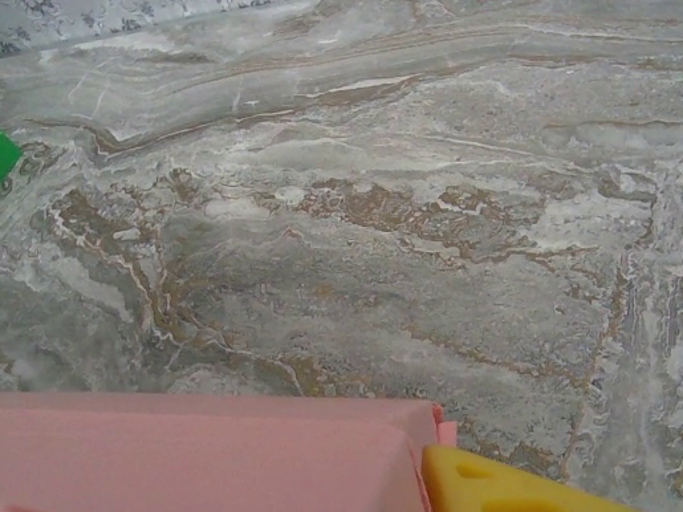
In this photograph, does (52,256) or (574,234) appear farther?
(52,256)

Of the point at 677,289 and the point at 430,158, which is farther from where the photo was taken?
the point at 430,158

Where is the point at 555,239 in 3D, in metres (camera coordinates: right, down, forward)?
(0.097, -0.008, 0.232)

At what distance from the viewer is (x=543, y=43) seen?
1.022ft

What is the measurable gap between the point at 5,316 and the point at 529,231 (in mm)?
270

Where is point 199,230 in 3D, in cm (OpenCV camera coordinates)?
(-7.6, -1.4, 28.1)

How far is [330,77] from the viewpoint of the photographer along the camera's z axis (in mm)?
334

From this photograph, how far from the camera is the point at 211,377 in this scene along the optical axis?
0.23 metres

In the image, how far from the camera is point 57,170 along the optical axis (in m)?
0.34

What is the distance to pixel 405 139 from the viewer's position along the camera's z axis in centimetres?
28.8

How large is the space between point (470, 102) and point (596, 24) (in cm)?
9.8

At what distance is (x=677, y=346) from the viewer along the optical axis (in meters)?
0.19

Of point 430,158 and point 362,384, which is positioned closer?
point 362,384

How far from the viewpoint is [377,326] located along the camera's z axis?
22.6cm

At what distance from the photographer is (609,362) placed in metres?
0.20

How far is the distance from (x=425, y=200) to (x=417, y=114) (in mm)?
65

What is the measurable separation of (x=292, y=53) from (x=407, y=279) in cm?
20.1

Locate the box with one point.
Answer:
(174, 479)
